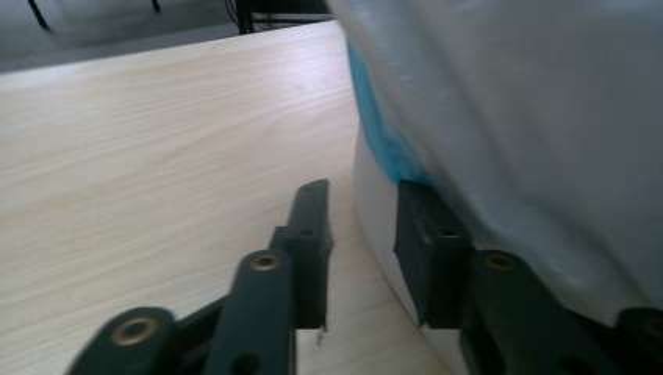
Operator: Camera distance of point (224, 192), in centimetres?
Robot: ~19.2 cm
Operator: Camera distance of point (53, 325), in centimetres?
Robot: ~14.8 cm
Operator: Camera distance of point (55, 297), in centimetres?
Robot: ~15.4 cm
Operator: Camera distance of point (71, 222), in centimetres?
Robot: ~17.4 cm
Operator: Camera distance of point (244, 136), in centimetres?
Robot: ~21.8 cm
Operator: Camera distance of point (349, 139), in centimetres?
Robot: ~22.3 cm
